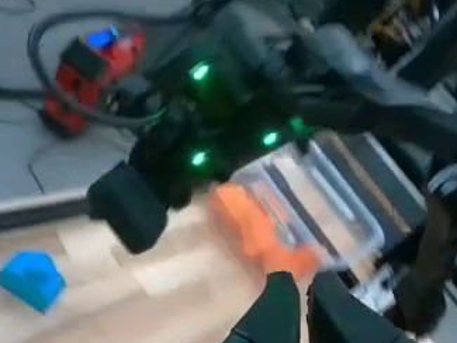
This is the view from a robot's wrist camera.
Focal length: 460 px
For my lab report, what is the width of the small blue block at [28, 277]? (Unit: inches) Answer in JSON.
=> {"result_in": 2.4}
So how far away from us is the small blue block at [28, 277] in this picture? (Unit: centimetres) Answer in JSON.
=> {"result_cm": 47.1}
